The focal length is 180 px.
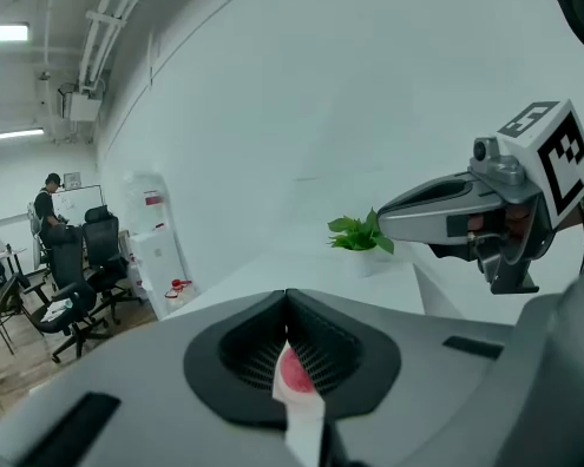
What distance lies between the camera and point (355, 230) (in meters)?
0.528

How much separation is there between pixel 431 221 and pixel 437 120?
0.543 m

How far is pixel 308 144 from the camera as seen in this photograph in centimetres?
59.8

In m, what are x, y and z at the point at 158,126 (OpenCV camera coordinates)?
(-1.038, -0.803, 1.008)

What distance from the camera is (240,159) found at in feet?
2.482

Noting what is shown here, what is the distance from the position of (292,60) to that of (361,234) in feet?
2.287

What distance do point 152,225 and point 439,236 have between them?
5.088 feet

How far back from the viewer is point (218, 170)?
0.840m

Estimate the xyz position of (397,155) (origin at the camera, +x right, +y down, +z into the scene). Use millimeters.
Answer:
(336, -237, 485)

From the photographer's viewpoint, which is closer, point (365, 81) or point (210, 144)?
point (365, 81)

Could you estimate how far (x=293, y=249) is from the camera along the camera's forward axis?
77.0 cm

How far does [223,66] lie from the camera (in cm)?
62.4

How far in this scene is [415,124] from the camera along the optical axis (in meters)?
0.426

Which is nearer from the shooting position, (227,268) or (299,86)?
(299,86)

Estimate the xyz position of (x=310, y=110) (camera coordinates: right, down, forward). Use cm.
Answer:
(7.5, -44.2, 54.8)

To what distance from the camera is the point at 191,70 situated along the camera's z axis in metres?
0.712

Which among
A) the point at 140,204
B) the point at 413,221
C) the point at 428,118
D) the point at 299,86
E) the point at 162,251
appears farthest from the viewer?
the point at 162,251

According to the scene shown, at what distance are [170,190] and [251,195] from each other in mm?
811

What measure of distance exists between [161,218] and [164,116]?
2.619 ft

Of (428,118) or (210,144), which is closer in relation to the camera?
(428,118)

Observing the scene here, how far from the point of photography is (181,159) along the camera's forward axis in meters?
0.971

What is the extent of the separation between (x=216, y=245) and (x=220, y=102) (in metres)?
0.810

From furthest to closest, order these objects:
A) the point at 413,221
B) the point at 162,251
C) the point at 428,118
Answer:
the point at 162,251, the point at 428,118, the point at 413,221
